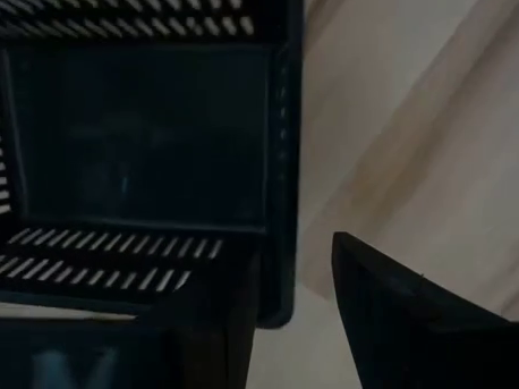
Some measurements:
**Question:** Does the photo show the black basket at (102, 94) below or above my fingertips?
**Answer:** In the photo, the black basket at (102, 94) is above the fingertips.

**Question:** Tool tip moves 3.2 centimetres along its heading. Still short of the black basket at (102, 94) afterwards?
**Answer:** yes

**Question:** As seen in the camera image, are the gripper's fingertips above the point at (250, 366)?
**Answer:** Yes.

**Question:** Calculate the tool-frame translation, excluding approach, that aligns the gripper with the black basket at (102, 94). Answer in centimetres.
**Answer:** Shift 8.8 centimetres to the left and 3.9 centimetres up.

